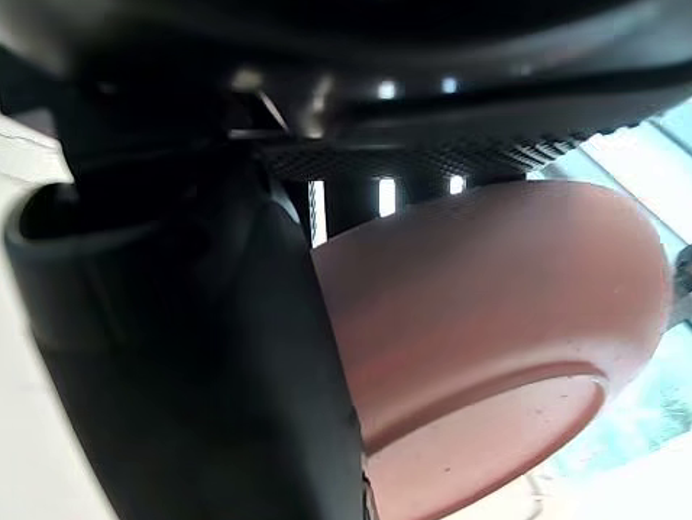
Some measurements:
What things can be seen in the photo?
Black gripper parts, a rounded dish or plate, and a pale, partly bluish background are in view.
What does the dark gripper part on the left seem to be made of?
It seems to be made of black plastic.
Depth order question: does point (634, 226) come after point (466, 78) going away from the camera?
yes
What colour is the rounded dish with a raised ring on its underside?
Dull pink
